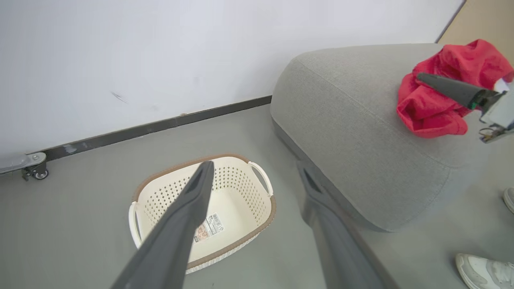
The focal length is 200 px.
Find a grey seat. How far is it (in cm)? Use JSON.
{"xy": [391, 173], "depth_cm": 40.8}
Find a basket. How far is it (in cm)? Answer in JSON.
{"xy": [241, 203], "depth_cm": 59.4}
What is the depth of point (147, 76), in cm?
63.3
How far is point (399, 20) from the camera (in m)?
1.120
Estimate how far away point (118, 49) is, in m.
0.543
